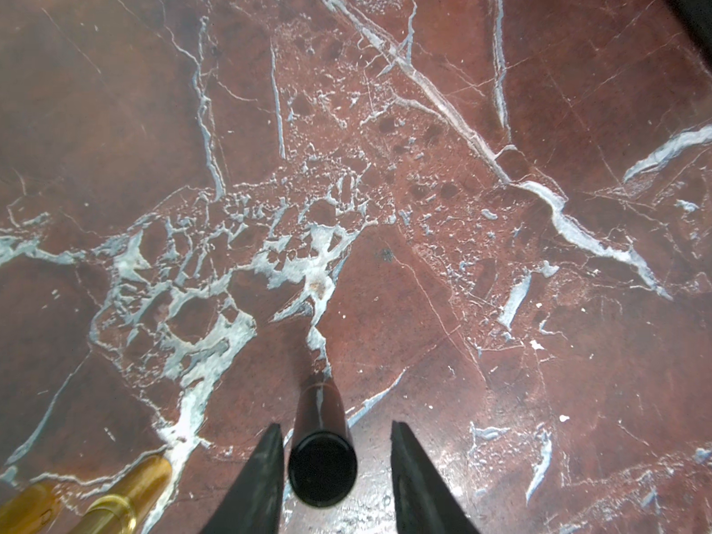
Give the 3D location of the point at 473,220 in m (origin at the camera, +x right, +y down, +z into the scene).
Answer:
(0.070, -0.027, 0.185)

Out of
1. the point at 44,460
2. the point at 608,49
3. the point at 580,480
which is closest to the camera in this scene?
the point at 44,460

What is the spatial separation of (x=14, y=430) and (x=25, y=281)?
0.069 meters

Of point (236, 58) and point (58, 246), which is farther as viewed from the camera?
point (236, 58)

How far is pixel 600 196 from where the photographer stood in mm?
199

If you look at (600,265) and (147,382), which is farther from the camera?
(600,265)

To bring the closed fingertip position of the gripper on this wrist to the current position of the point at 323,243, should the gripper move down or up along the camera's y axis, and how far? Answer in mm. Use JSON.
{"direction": "up", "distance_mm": 63}

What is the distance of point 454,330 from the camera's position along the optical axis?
175 millimetres

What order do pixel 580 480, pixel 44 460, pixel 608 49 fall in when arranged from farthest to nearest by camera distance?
pixel 608 49, pixel 580 480, pixel 44 460

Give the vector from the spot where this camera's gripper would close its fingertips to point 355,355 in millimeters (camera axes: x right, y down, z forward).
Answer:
(5, -5, 70)

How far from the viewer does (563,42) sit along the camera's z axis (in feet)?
0.685

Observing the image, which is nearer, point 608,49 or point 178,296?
point 178,296

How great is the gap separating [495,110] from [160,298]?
0.225 metres

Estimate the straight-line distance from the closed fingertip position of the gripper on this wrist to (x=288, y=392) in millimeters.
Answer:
71

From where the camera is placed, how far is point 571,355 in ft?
0.603

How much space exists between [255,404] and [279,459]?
3.11 inches

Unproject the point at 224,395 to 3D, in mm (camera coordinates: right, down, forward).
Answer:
(-69, 63, 153)

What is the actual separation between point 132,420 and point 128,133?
0.478 feet

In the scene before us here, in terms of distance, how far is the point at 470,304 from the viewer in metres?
0.178

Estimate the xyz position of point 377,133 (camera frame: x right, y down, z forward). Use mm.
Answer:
(12, -76, 182)

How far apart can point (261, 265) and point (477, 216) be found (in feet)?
0.428

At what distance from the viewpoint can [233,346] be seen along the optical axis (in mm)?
156

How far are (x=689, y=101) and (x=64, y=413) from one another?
418 mm

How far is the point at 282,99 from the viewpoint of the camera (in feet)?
0.577

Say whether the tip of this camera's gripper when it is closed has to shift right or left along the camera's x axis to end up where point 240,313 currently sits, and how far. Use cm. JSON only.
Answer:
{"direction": "left", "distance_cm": 5.7}

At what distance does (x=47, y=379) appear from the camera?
0.141m

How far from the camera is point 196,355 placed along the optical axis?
0.153 meters
